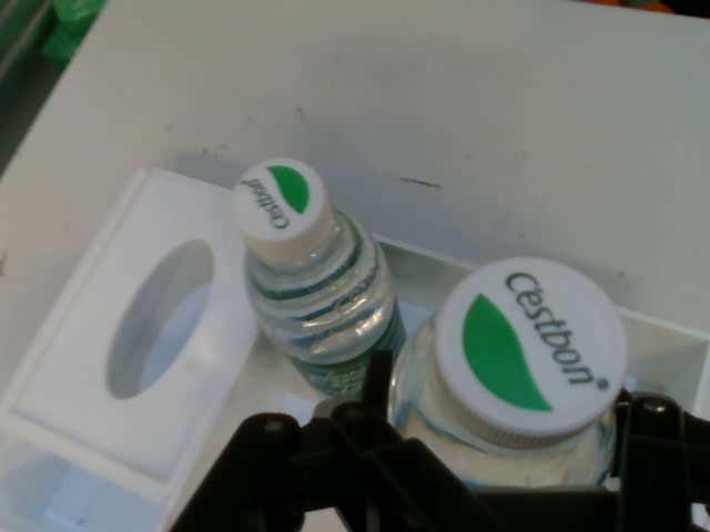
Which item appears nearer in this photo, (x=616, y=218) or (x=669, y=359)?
(x=669, y=359)

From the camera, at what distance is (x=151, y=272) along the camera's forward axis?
0.354 metres

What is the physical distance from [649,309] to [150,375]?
0.962ft

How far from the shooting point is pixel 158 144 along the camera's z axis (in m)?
0.488

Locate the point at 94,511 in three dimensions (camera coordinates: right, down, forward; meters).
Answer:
(-0.147, 0.139, 0.381)

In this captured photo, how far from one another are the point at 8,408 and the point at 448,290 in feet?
0.746

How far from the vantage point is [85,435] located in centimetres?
31.8

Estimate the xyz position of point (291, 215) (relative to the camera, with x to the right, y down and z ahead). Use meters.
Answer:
(-0.021, -0.016, 0.214)

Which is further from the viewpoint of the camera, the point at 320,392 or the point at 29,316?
the point at 29,316

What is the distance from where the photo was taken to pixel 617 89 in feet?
1.453

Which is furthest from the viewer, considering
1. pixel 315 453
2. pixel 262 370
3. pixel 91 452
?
pixel 262 370

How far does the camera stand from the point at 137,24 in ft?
1.793

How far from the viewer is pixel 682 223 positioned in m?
0.397

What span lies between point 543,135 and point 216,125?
0.748ft

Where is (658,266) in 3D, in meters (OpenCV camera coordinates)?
(0.173, 0.001, 0.388)

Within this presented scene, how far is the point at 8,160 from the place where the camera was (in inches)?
27.23

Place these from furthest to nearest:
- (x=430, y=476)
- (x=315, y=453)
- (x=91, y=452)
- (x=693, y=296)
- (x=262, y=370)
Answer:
(x=693, y=296)
(x=262, y=370)
(x=91, y=452)
(x=315, y=453)
(x=430, y=476)

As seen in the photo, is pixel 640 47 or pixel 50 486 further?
pixel 640 47

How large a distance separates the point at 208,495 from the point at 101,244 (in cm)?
28.3

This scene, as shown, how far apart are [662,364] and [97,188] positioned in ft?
1.246

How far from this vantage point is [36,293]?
45.1 centimetres

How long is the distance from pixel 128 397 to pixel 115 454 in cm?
3.9

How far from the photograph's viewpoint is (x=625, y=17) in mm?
467
